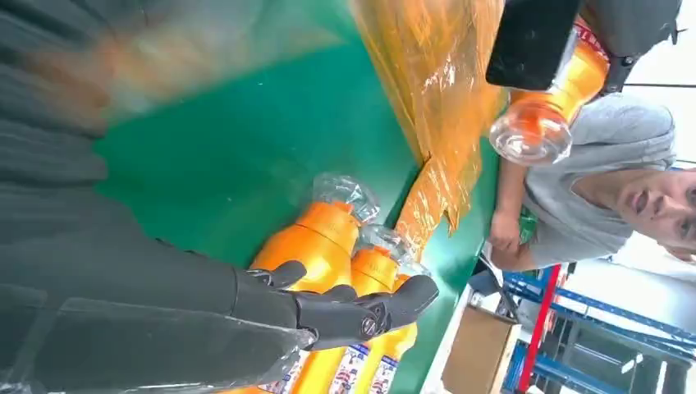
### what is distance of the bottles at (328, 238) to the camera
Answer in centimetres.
27.4 cm.

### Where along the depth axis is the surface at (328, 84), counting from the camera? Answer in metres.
0.309 m.

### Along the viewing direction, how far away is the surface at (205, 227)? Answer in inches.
9.8 in.

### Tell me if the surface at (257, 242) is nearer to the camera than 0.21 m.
No.

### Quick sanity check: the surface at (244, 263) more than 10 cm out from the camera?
Yes.

